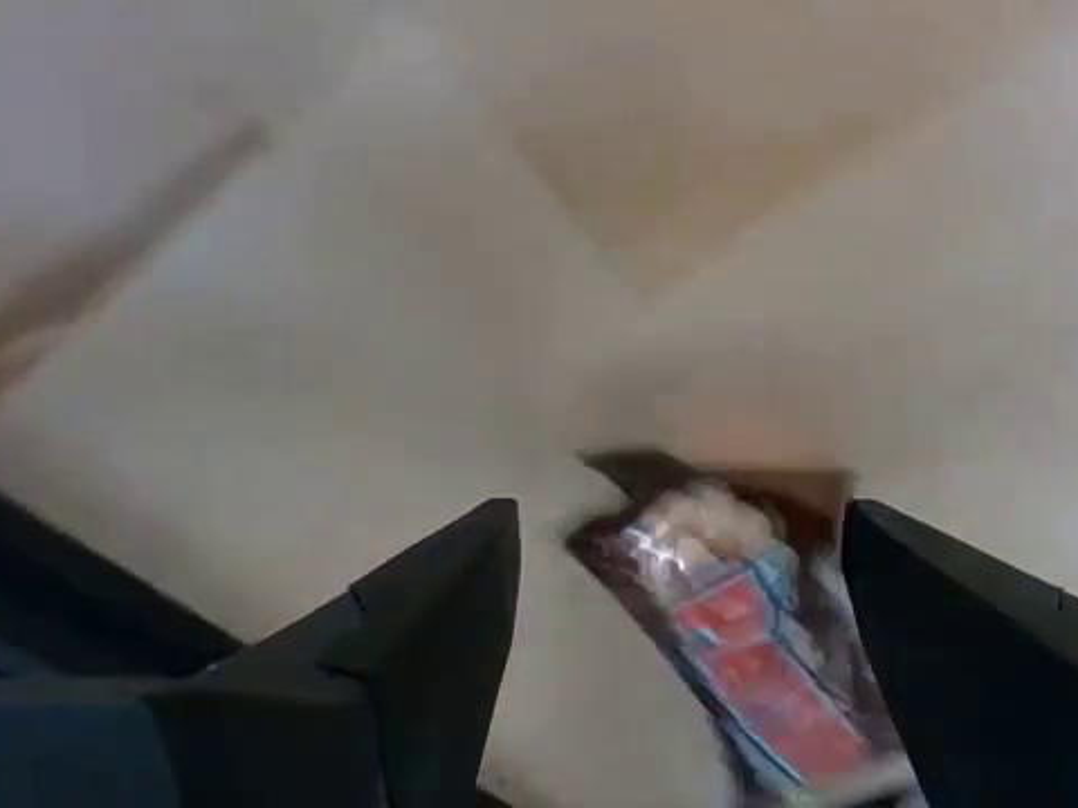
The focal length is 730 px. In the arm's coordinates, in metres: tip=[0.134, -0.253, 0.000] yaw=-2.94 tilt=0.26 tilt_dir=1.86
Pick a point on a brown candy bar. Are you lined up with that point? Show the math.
Brown candy bar: pixel (744, 640)
Spot straight below the gripper: (680, 453)
Error right in the picture ≈ 0.011 m
Error up in the picture ≈ -0.030 m
Picture right, in the arm's axes = (cos(yaw), sin(yaw)) = (cos(-2.94), sin(-2.94)) = (-0.980, -0.200)
Picture up, in the arm's axes = (-sin(yaw), cos(yaw)) = (0.200, -0.980)
Move = error right · picture right + error up · picture up = 0.011 · (-0.980, -0.200) + (-0.030) · (0.200, -0.980) = (-0.017, 0.027) m
New position = tip + move = (0.134, -0.253) + (-0.017, 0.027) = (0.117, -0.226) m
Length of the move = √((-0.017)² + 0.027²) = 0.032 m
Lined up (within 0.02 m)? 0.032 ≥ 0.02, so no
